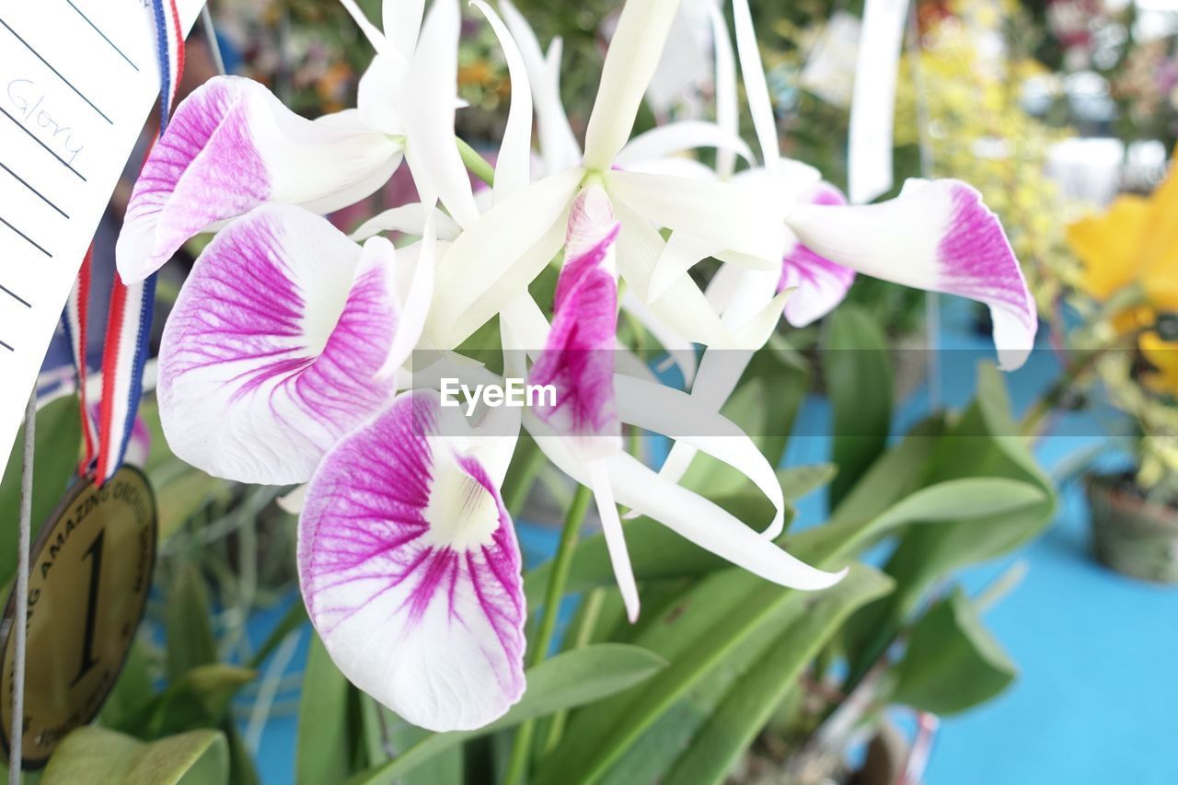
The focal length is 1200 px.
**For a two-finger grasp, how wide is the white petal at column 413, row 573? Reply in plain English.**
Something like 0.034 m.

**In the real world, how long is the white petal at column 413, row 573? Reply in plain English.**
That's around 0.050 m.

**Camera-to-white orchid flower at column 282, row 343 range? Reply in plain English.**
Its depth is about 0.195 m.

